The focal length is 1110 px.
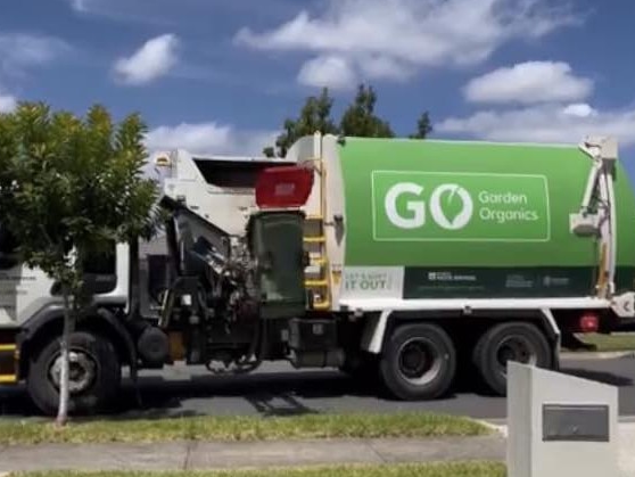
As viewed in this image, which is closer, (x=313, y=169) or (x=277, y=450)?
(x=277, y=450)

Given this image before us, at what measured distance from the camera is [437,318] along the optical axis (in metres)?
14.6

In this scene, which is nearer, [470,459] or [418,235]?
[470,459]

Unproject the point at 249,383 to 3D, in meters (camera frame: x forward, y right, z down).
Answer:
(16.70, -1.02, 2.18)

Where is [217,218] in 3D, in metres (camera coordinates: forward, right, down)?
(14.08, -1.27, -0.26)

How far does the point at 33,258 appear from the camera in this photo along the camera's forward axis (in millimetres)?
11570

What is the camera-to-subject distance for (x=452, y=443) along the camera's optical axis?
414 inches

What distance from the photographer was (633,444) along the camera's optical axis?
9.91m

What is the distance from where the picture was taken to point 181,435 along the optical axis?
1087cm

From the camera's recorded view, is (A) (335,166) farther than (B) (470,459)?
Yes

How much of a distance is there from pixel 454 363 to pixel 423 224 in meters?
1.93

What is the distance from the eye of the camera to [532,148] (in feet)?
49.9

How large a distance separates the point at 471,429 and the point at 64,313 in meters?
4.65

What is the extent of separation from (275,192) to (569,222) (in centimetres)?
414

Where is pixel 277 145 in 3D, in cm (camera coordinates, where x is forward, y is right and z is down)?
(2621, -96, -221)

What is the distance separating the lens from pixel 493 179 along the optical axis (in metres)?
14.7

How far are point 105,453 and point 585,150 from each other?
27.3 ft

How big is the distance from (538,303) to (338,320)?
272 centimetres

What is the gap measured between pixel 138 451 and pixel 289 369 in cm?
870

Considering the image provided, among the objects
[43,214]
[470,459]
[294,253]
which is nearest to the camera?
[470,459]

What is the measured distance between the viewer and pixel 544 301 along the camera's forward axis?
48.9ft

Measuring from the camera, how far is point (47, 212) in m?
11.4

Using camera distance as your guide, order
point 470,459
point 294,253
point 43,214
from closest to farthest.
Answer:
point 470,459, point 43,214, point 294,253
